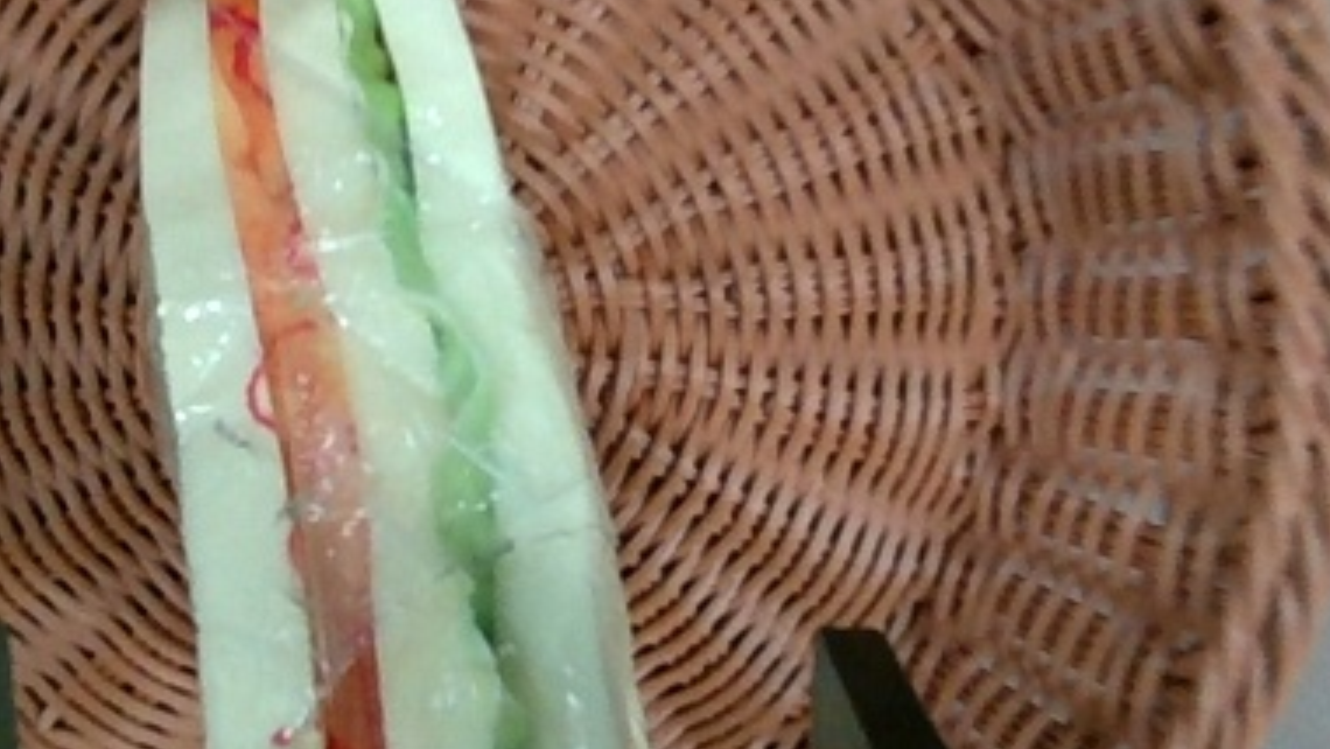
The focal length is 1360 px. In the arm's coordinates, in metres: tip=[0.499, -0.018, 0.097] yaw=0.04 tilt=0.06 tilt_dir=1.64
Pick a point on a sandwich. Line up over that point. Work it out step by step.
Sandwich: at (425, 736)
Where the gripper would land: (423, 648)
Gap right in the picture: about 0.002 m
Gap up in the picture: about -0.004 m
Picture right, in the arm's axes = (cos(yaw), sin(yaw)) = (cos(0.04), sin(0.04)) = (0.999, 0.040)
Picture up, in the arm's axes = (-sin(yaw), cos(yaw)) = (-0.040, 0.999)
Move = gap right * picture right + gap up * picture up = 0.002 * (0.999, 0.040) + (-0.004) * (-0.040, 0.999) = (0.002, -0.004) m
Target = tip + move = (0.499, -0.018) + (0.002, -0.004) = (0.501, -0.022) m
Distance to move = sqrt(0.002^2 + (-0.004)^2) = 0.004 m
Already lined up (within 0.02 m)? 0.004 < 0.02, so yes
